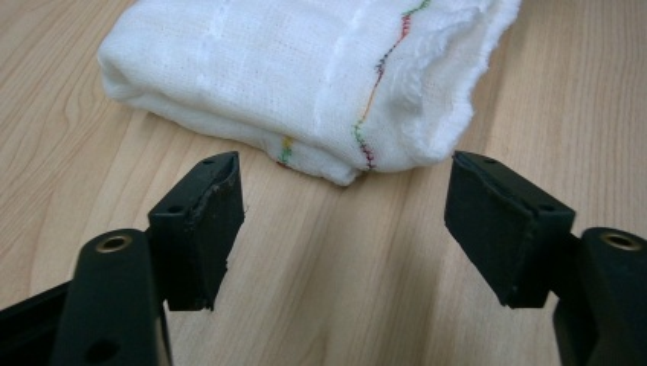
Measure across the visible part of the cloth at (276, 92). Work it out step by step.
Real size ≈ 14.7 cm
Edge pixels: (107, 92), (470, 92)
Apparent size = 470 - 107 = 363 px
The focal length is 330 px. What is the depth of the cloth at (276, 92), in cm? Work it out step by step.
Depth = focal length * real size / apparent size = 330 * 14.7 / 363 = 13.4 cm
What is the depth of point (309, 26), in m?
0.135
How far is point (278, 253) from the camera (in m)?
0.128
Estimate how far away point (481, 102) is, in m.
0.147
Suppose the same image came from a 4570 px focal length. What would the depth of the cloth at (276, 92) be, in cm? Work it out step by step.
Depth = focal length * real size / apparent size = 4570 * 14.7 / 363 = 185.1 cm
